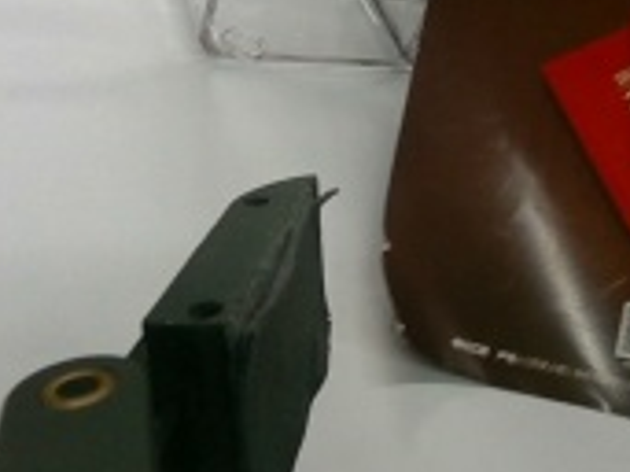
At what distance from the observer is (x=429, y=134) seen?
0.227m

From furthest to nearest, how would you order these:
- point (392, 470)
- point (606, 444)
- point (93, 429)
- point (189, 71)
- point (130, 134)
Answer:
point (189, 71) → point (130, 134) → point (606, 444) → point (392, 470) → point (93, 429)

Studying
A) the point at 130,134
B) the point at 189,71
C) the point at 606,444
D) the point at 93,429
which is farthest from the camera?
the point at 189,71

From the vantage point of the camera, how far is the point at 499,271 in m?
0.221

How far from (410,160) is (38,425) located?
6.78 inches

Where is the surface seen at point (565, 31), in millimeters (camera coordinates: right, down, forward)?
(69, -57, 210)

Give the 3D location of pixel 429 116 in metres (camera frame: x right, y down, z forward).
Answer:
(0.033, -0.034, 0.227)

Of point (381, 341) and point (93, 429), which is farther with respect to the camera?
point (381, 341)

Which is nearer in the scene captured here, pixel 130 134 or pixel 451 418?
pixel 451 418

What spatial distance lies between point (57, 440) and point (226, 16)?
24.2 centimetres

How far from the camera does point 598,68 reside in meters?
0.209

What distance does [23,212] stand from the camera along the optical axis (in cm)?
21.5

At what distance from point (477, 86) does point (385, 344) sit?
0.076 metres

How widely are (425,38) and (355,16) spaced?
93 mm

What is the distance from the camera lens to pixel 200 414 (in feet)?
0.246

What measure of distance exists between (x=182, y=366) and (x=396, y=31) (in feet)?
0.847

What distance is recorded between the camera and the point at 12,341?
0.191 meters

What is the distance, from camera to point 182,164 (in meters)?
0.240

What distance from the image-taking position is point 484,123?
22.2 centimetres

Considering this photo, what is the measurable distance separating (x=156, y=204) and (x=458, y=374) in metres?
0.094

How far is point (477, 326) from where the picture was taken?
222mm

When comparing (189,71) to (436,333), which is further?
(189,71)

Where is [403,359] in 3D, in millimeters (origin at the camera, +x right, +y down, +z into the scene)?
(24, 33, 215)
